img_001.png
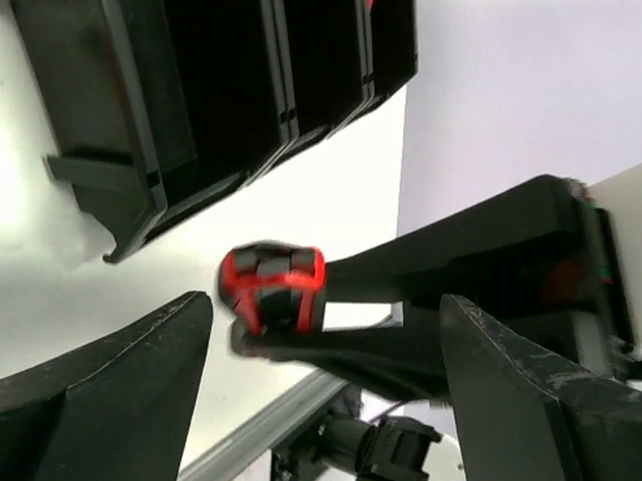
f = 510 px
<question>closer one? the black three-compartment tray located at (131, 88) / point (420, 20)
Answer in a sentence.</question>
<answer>The closer one is the black three-compartment tray located at (131, 88).</answer>
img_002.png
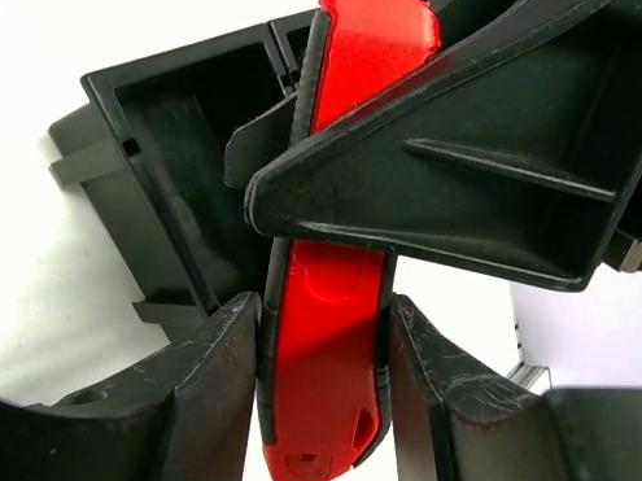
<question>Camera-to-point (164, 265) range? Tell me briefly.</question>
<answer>Around 27.1 cm.</answer>
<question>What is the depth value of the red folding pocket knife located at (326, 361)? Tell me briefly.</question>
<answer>Close to 13.5 cm.</answer>
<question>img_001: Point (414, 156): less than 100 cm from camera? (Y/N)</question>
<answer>Y</answer>
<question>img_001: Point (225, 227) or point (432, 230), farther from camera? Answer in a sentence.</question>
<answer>I'd go with point (225, 227).</answer>
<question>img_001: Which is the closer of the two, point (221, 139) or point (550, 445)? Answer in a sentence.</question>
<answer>Point (550, 445) is closer.</answer>
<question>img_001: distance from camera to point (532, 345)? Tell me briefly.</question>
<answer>Maybe 10.0 cm.</answer>
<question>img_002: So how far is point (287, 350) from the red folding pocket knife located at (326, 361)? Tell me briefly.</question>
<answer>Just about 1.1 cm.</answer>
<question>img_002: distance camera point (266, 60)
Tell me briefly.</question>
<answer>Maybe 30.0 cm.</answer>
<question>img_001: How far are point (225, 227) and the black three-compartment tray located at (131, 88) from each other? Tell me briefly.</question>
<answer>roughly 19.6 cm</answer>
